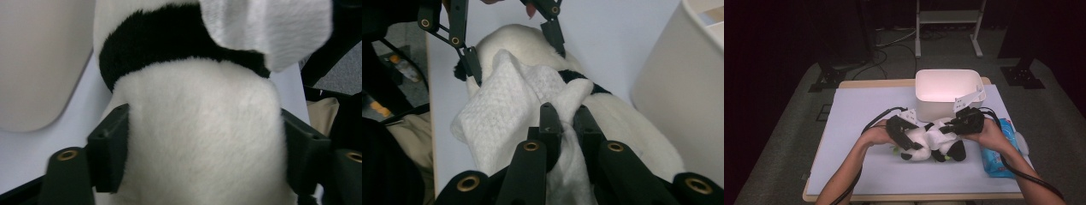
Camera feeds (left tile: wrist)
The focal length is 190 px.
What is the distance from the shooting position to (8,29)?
0.417 ft

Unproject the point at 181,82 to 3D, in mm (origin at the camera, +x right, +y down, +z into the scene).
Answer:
(0, -9, 84)

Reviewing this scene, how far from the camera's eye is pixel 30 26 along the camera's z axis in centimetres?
14.2

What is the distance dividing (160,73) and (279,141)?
0.200 ft

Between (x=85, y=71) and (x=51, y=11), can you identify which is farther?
(x=85, y=71)

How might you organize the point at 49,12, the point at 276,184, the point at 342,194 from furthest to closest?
1. the point at 49,12
2. the point at 276,184
3. the point at 342,194

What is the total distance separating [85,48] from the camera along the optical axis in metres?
0.22

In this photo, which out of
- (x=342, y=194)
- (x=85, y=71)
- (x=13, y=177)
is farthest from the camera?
(x=85, y=71)

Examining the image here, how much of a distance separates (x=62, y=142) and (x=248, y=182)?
194mm

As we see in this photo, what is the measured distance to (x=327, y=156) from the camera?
0.07m

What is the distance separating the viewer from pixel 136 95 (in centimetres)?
9.2

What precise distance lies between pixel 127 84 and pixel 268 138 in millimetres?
72

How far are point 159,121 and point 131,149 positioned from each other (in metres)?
0.02

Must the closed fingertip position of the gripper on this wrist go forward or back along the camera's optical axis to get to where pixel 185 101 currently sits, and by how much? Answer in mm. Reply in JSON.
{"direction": "back", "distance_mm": 32}

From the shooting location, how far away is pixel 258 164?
7.6 centimetres

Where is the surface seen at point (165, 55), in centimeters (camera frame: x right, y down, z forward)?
(-0.8, -2.5, 9.6)

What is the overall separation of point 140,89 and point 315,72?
0.51 meters

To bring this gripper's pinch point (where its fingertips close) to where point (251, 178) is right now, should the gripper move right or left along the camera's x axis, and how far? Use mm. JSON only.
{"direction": "right", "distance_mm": 19}

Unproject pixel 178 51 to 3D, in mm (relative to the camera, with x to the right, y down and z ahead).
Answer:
(-2, -29, 105)

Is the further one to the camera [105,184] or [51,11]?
[51,11]

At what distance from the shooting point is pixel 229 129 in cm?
7.8

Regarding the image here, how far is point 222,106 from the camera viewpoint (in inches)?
3.13

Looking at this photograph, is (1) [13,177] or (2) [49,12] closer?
(2) [49,12]

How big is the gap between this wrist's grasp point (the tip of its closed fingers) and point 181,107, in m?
0.03

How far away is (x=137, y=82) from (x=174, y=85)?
21 mm

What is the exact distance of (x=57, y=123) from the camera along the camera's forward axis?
7.95 inches

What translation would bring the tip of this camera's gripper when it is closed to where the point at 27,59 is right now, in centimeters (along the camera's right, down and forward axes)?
(-13.2, -4.1, 3.2)
